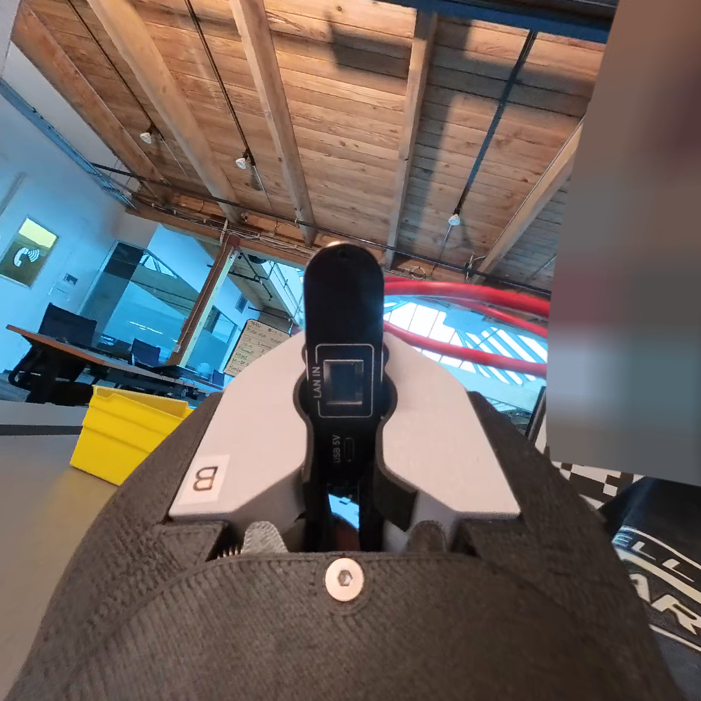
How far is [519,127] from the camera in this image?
8.309 feet

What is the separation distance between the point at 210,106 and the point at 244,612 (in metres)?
4.425

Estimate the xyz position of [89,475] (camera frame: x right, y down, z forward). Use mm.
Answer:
(-323, 155, 390)

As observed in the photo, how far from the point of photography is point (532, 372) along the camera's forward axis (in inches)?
5.77

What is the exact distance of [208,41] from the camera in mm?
2749

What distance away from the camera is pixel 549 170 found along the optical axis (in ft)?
8.807

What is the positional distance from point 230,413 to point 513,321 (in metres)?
0.147

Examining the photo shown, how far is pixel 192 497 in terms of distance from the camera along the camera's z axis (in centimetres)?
6.4

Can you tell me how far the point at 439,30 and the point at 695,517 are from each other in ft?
9.578

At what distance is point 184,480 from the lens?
0.221 feet

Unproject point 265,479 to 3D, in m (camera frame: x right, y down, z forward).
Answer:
(-0.018, 0.028, 0.068)

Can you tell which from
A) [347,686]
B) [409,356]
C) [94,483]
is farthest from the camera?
[94,483]

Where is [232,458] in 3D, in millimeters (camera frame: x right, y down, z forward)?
(-27, 25, 73)

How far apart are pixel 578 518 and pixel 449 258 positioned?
15.242 feet

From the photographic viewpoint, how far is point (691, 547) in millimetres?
212

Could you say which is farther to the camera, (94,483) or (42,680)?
(94,483)

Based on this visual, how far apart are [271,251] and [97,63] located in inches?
100.08

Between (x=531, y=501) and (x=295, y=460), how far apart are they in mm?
50

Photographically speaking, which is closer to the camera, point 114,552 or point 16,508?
point 114,552

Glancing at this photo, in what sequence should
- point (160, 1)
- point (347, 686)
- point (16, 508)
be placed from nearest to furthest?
point (347, 686) → point (16, 508) → point (160, 1)

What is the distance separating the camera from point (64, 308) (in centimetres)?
475.8

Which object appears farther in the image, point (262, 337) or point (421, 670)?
point (262, 337)

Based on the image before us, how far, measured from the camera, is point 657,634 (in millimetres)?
184
